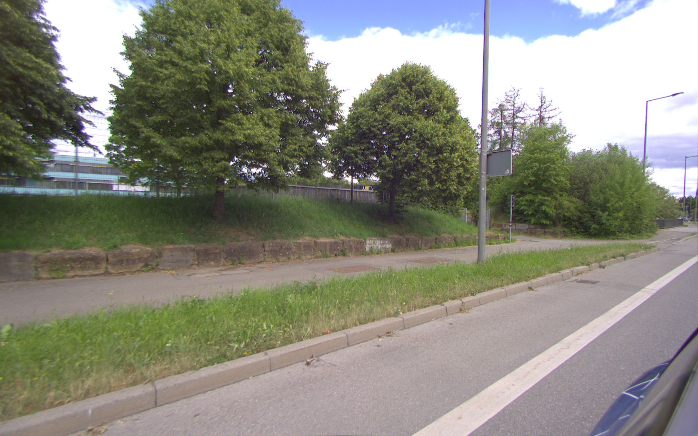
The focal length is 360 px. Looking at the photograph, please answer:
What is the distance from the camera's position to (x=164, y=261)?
1034 cm

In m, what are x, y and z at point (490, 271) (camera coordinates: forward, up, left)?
(7.87, -1.21, -3.18)

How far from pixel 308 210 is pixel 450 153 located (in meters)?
6.73

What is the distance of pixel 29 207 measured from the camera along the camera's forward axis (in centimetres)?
1052

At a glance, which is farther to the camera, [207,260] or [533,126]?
[533,126]

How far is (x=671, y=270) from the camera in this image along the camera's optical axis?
33.0ft

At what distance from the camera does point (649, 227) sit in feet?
91.3

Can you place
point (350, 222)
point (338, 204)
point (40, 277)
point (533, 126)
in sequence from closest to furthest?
point (40, 277), point (350, 222), point (338, 204), point (533, 126)

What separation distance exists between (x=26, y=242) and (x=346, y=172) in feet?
39.4

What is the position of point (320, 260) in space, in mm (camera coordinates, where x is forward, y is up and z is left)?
(12761, -1594, 851)

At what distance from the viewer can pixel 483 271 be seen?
776 cm

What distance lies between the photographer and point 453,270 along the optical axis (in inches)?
302

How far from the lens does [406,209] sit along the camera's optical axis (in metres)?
19.1

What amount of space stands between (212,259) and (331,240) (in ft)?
15.2

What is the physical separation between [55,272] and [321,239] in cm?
819

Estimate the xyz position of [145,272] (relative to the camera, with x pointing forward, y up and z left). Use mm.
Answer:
(9827, -1532, 5402)

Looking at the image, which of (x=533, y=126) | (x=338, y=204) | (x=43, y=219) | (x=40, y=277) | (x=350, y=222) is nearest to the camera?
(x=40, y=277)

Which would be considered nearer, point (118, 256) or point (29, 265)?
point (29, 265)

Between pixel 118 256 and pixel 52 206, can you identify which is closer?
pixel 118 256

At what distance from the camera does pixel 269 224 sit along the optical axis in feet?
46.6

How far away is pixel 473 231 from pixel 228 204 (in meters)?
14.0

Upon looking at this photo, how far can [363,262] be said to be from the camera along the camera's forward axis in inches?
483

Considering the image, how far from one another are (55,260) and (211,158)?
4431 mm
